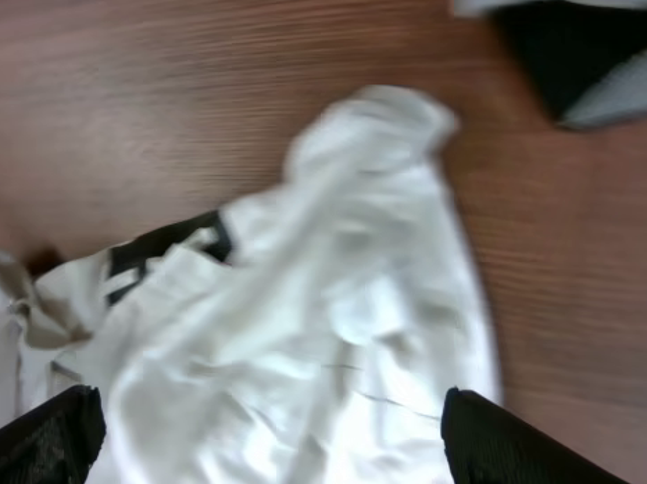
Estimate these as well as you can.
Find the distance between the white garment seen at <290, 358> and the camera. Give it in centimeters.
19.0
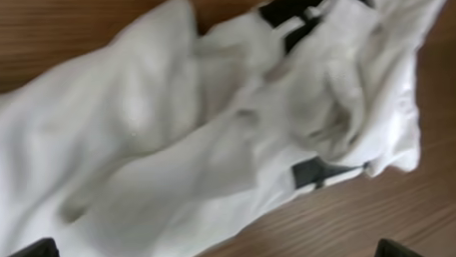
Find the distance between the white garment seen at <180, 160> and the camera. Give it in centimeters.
21.4
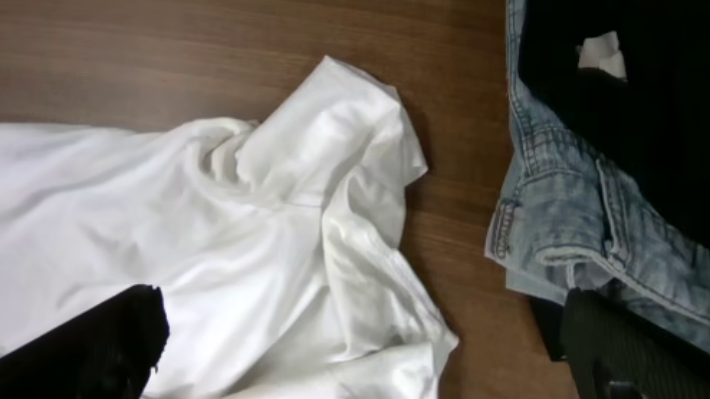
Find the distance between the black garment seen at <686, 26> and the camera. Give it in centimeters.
21.4
